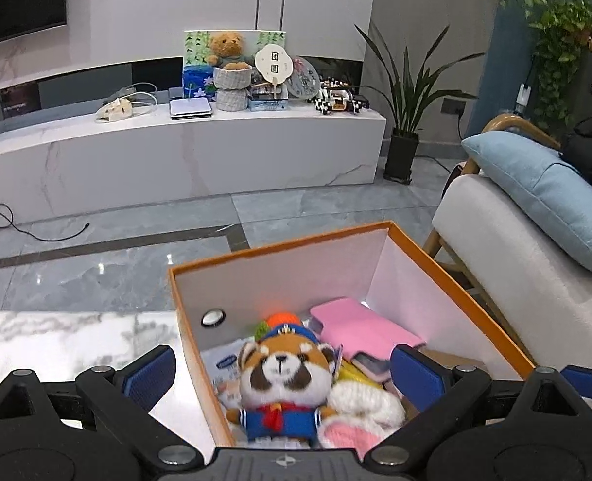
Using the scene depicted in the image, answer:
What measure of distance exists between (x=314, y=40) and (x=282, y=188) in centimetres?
64.6

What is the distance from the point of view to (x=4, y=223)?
41.14 inches

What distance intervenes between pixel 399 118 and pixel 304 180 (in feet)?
1.738

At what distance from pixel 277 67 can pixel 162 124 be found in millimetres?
497

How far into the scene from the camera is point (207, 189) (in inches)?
51.32

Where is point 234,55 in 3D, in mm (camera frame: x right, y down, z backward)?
(-221, -683, -1203)

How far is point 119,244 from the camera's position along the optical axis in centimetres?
106.3

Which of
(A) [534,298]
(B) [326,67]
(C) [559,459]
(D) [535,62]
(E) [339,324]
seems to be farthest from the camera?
(D) [535,62]

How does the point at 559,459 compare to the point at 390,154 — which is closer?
the point at 559,459

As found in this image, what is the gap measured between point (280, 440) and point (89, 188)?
1.210m

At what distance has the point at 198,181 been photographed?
1.275m

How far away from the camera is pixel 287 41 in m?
1.316

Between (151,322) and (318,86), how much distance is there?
4.243 feet

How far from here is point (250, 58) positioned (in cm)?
126.0

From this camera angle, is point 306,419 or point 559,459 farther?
point 306,419

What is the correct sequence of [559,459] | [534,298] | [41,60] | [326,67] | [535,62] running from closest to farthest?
1. [559,459]
2. [534,298]
3. [41,60]
4. [326,67]
5. [535,62]

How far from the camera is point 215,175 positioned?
50.61 inches

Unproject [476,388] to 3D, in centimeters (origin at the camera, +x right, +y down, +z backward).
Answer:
(4.7, 3.7, -8.0)

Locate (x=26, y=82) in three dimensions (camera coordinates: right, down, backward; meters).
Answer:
(-1.030, -0.633, -1.023)

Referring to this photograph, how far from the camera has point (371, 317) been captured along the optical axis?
13.68 inches

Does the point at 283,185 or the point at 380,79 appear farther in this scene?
the point at 380,79

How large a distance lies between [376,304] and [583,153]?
56.8cm

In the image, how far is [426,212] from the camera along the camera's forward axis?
1432mm
